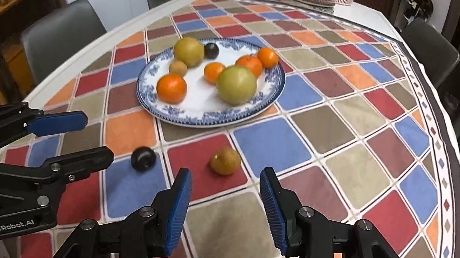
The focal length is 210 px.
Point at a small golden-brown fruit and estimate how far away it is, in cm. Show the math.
Location: (224, 160)
Endpoints: (212, 171), (238, 153)
Apparent size = sqrt((238 - 212)^2 + (171 - 153)^2) = 32 px
Physical size: about 2.9 cm
Distance = focal length * physical size / apparent size = 210 * 2.9 / 32 = 19.0 cm
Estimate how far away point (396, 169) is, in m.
0.185
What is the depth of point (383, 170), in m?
0.186
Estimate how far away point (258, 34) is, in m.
0.413
